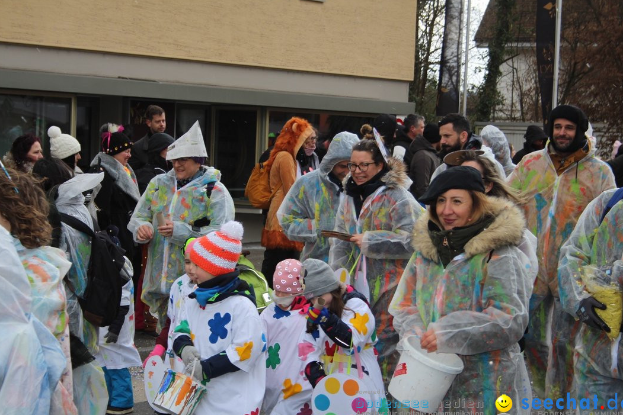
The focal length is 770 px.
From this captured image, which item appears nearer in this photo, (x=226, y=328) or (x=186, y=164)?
(x=226, y=328)

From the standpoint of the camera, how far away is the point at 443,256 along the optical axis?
12.4 feet

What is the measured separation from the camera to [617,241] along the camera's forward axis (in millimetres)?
4204

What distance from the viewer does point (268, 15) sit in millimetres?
13893

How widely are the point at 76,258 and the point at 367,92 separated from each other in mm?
10930

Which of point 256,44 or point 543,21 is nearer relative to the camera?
point 256,44

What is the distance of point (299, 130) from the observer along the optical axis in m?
7.76

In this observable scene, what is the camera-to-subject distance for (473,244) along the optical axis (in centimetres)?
361

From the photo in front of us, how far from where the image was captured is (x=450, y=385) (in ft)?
12.1

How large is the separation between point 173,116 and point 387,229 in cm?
872

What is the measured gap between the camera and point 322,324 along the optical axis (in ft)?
15.1

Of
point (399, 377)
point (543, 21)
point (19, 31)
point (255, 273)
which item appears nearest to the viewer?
point (399, 377)

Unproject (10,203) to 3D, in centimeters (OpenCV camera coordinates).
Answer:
(-149, -2, 380)

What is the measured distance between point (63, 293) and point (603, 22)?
28041mm

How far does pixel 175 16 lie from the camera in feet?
42.1

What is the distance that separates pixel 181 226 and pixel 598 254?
3.24m

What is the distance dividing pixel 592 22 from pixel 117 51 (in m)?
22.1

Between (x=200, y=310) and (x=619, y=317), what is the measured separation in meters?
2.26

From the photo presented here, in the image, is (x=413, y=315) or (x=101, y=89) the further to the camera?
(x=101, y=89)

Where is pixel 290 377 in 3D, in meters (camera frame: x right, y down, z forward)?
(-0.13, 1.09, 4.87)

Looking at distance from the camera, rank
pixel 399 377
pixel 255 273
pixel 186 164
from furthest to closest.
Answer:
pixel 186 164, pixel 255 273, pixel 399 377

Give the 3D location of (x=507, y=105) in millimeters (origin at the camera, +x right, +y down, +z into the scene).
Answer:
(9788, -5116, 38190)

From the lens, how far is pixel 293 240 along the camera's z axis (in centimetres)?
644
